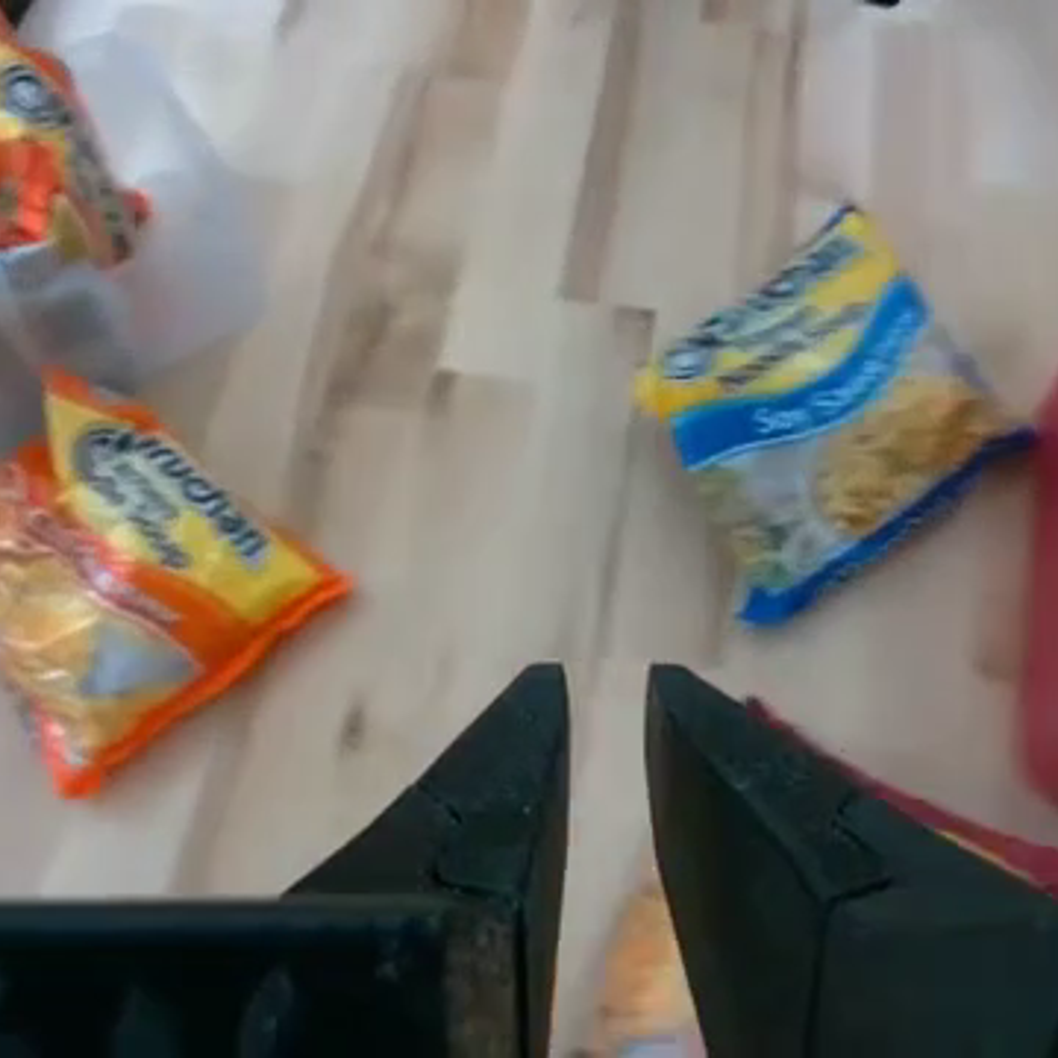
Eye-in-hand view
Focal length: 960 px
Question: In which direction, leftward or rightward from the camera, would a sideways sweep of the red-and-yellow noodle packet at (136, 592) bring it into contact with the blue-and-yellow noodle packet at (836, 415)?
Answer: rightward

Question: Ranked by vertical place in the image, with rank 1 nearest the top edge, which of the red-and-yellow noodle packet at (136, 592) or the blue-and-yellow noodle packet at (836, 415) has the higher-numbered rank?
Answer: the red-and-yellow noodle packet

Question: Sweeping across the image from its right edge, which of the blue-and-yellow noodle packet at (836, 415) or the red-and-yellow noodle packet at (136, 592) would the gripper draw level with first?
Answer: the blue-and-yellow noodle packet

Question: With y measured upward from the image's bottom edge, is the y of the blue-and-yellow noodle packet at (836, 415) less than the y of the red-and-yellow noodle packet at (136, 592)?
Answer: no

